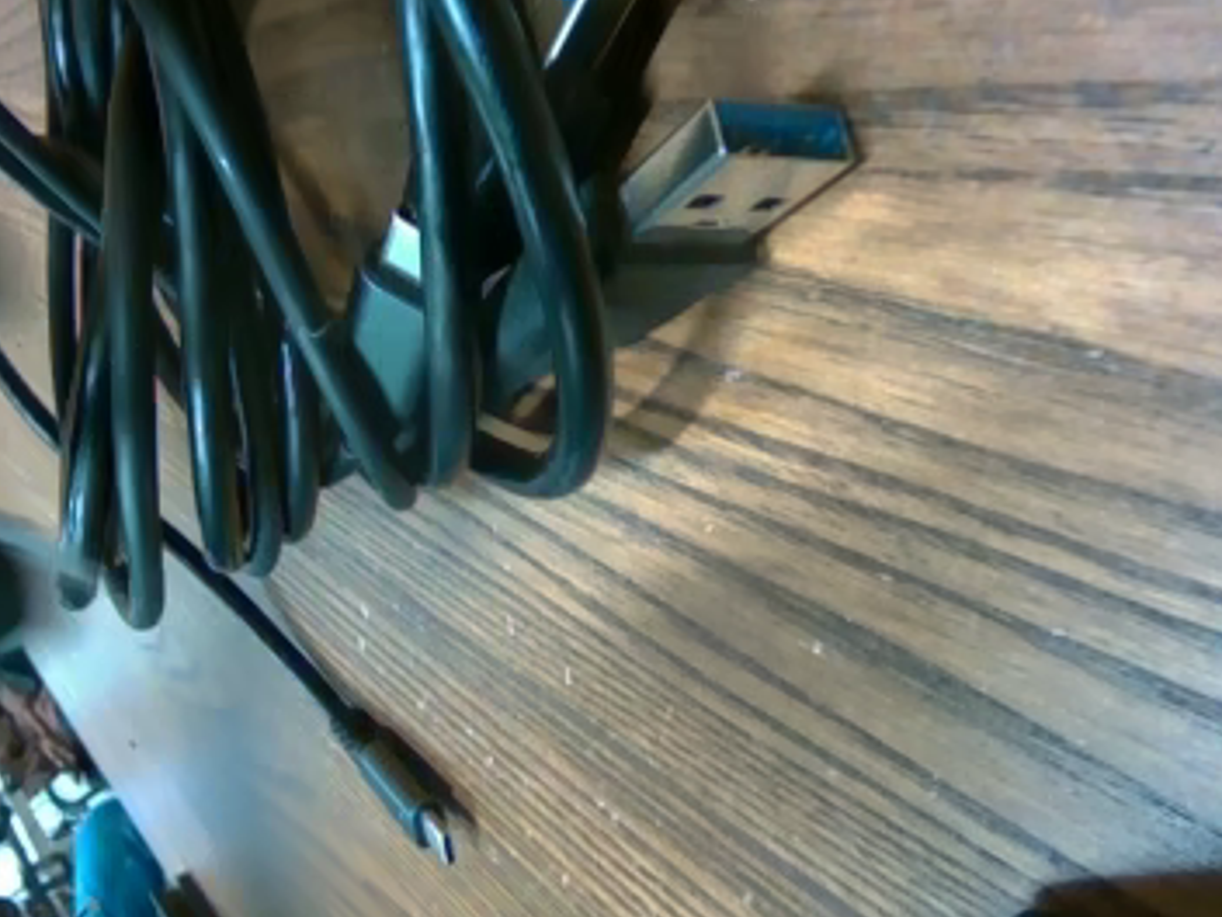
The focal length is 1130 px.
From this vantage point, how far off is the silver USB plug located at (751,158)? About 7.8 cm
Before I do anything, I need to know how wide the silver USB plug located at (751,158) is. About 1.5 cm
